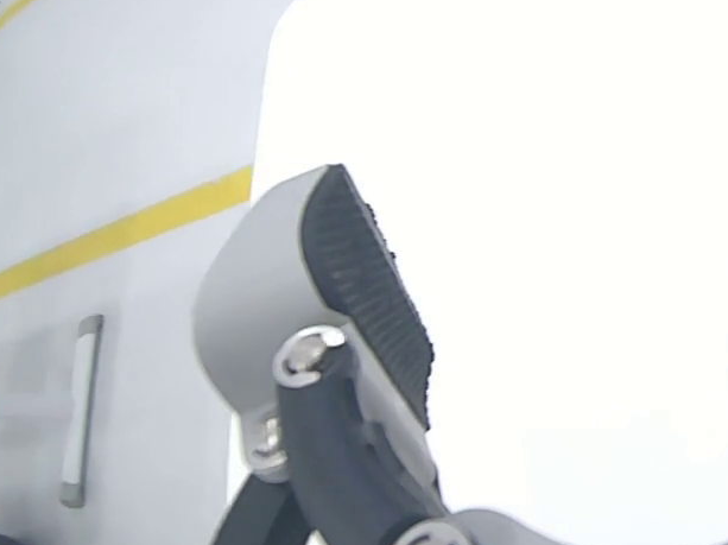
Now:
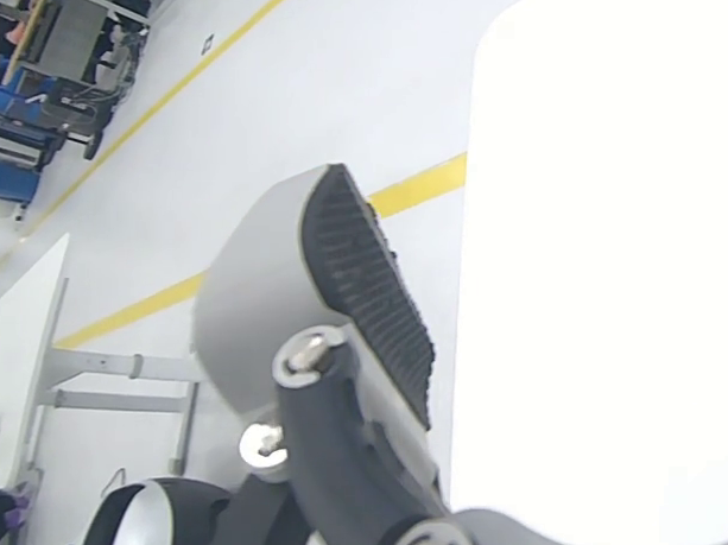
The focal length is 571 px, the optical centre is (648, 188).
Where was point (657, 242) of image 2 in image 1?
[477, 282]
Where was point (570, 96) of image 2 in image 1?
[383, 100]
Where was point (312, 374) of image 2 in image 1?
on the gripper
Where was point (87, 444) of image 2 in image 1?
out of view
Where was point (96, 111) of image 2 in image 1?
out of view
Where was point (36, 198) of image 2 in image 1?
out of view
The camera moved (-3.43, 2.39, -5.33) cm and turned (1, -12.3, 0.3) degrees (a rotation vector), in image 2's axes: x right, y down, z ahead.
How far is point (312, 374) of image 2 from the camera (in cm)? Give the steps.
Same point in image 1: it moves with the camera, so can't triangulate
Estimated depth ≈ 7.5 cm
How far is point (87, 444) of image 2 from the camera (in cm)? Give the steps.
Same point in image 1: out of view, so can't triangulate
Estimated depth ≈ 236.0 cm
